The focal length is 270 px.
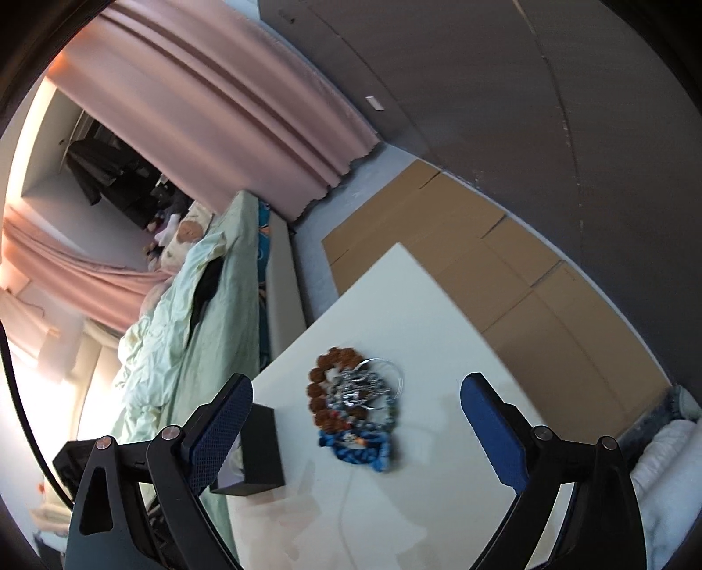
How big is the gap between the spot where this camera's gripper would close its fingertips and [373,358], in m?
0.152

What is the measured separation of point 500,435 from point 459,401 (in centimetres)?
13.6

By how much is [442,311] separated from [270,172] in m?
1.497

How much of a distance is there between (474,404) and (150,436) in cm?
113.2

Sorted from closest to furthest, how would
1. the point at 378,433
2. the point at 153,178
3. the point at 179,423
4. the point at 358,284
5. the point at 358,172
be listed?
the point at 378,433 → the point at 358,284 → the point at 179,423 → the point at 358,172 → the point at 153,178

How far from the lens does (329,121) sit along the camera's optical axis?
1266mm

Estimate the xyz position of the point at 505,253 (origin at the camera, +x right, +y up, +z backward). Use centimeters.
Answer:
(44.0, 14.3, -69.4)

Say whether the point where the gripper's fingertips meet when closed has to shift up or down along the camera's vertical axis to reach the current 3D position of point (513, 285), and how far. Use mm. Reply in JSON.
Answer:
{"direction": "up", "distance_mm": 80}

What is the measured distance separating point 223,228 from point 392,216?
80.3 cm

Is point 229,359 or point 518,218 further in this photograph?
point 518,218

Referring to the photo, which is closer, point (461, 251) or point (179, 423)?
point (179, 423)

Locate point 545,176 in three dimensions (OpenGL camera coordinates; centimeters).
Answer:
(40.7, 26.8, -42.5)

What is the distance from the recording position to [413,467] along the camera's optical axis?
195mm

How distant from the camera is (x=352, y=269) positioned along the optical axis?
3.697 ft

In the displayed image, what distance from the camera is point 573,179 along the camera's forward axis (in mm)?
344

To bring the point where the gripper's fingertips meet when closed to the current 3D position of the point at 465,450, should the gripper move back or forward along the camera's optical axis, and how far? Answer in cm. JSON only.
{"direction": "forward", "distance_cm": 4.5}

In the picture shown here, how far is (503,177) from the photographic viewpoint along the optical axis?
0.614m

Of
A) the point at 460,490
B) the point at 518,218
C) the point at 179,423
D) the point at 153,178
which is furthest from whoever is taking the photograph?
the point at 153,178

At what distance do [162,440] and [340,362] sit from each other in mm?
232

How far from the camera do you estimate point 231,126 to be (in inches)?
44.51

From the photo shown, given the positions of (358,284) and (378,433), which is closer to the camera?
(378,433)

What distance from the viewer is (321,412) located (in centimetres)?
27.1

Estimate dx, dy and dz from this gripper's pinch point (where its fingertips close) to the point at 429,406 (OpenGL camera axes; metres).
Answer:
(0.063, -0.053, -0.084)

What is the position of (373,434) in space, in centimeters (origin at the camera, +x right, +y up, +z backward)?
(1.6, -11.3, -21.2)

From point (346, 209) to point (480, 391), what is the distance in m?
1.429

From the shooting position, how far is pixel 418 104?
2.237 feet

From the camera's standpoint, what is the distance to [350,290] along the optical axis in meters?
0.353
